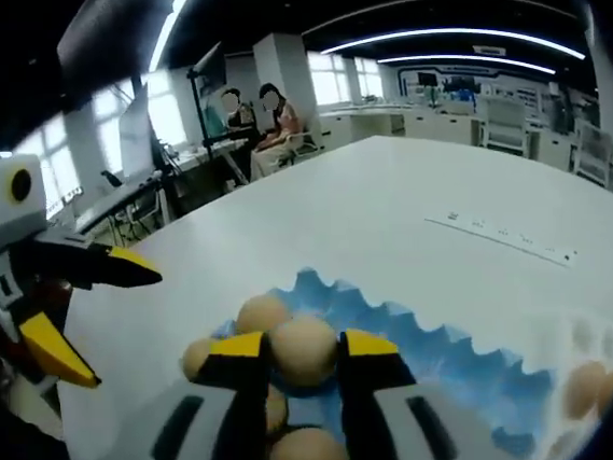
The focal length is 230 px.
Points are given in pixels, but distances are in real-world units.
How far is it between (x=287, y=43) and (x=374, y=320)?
4558mm

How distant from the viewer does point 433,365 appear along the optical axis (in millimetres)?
109

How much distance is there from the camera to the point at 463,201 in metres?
0.31

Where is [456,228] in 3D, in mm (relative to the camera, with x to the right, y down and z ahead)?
(202, -1, 258)

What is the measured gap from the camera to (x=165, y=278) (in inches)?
11.01

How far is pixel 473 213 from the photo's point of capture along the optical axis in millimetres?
278

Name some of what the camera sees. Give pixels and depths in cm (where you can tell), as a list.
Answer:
- blue tray [441,365]: 10.6 cm
- white tray [593,338]

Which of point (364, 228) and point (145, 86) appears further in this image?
point (145, 86)

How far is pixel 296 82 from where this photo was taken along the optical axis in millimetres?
3481

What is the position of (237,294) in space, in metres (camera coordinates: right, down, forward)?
(-0.076, 0.071, 0.234)

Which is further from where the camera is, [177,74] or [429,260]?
[177,74]

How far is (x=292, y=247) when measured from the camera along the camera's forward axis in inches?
11.66

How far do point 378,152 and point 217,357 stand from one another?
698 millimetres

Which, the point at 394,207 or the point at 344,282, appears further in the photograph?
the point at 394,207

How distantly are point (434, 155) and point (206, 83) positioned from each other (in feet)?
5.38

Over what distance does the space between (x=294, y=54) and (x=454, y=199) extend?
436.2 centimetres

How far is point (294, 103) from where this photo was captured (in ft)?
11.74

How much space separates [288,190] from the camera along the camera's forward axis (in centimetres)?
48.8
